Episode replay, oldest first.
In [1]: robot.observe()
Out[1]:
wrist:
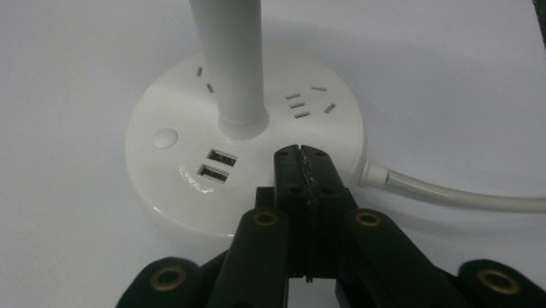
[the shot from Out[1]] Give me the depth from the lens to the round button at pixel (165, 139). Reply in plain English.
The round button at pixel (165, 139) lies at roughly 141 mm from the camera.
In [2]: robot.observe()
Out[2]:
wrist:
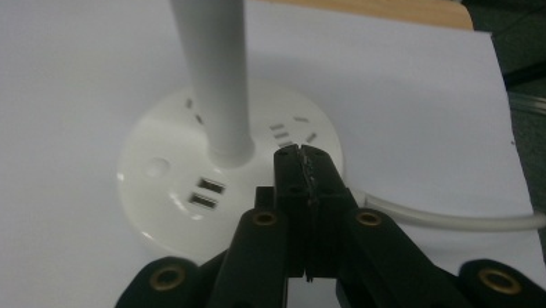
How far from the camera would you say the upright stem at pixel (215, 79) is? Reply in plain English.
The upright stem at pixel (215, 79) has a depth from the camera of 109 mm.
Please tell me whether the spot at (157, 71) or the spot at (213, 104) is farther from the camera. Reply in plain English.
Of the spot at (157, 71) and the spot at (213, 104), the one with the larger depth is the spot at (157, 71).
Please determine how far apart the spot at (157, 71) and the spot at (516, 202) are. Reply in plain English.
The distance of the spot at (157, 71) from the spot at (516, 202) is about 258 mm.
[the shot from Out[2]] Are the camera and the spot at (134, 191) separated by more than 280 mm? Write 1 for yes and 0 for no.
0
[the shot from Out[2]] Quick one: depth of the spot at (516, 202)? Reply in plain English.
The spot at (516, 202) lies at roughly 175 mm from the camera.
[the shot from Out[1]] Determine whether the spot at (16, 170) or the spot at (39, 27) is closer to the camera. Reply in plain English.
Measured from the camera, the closer of the spot at (16, 170) and the spot at (39, 27) is the spot at (16, 170).
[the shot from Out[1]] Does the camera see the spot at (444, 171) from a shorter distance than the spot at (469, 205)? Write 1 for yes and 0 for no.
0
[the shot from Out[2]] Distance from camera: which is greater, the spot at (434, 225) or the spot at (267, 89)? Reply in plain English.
Of the spot at (434, 225) and the spot at (267, 89), the more remote from the camera is the spot at (267, 89).
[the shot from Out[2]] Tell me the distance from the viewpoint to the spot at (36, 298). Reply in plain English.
Relative to the camera, the spot at (36, 298) sits at a depth of 140 mm.
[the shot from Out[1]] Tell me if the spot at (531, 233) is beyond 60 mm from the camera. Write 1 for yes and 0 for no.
1
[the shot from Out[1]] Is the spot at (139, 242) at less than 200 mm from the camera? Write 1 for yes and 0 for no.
1
